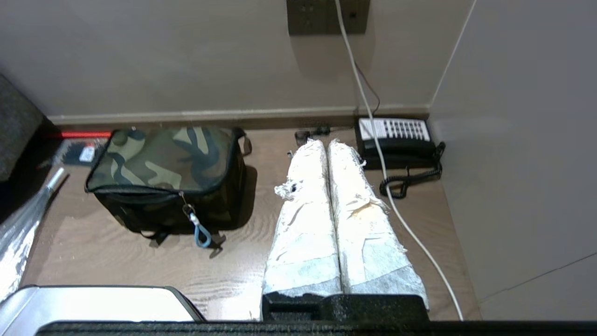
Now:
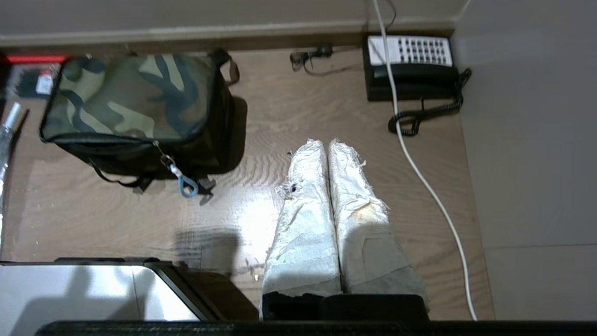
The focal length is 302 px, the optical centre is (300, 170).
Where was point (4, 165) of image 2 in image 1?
[38, 220]
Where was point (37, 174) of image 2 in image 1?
[64, 229]
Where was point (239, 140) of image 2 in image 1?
[249, 201]
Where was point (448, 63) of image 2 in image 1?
[427, 139]
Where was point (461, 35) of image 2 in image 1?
[435, 118]
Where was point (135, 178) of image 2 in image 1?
[154, 232]
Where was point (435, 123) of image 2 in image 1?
[420, 188]
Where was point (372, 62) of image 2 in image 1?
[363, 138]
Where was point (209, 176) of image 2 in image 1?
[220, 232]
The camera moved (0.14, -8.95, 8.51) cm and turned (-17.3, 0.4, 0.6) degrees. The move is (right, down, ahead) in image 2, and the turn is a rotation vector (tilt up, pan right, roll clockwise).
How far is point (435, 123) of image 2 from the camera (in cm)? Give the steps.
Same point in image 1: (420, 188)
Lens distortion: small
Without the rotation = (420, 188) rotated by (17.3, -0.4, -0.6) degrees = (421, 94)
Disparity in y = 94 - 123 = -29 px
Pixels from centre = 94 - 170 = -76 px
Depth = (focal length × move down - pixels from centre × move ahead) / disparity = (302 × (-8.95) - (-76) × 8.51) / (-29) = (-2702.9 - (-646.76)) / (-29) = -2056.14 / (-29) = 70.9 cm
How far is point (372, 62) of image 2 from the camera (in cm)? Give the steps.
Same point in image 1: (363, 138)
Lens distortion: small
Without the rotation = (363, 138) rotated by (17.3, -0.4, -0.6) degrees = (365, 39)
Disparity in y = 39 - 62 = -23 px
Pixels from centre = 39 - 170 = -131 px
Depth = (focal length × move down - pixels from centre × move ahead) / disparity = (302 × (-8.95) - (-131) × 8.51) / (-23) = (-2702.9 - (-1114.81)) / (-23) = -1588.09 / (-23) = 69.0 cm
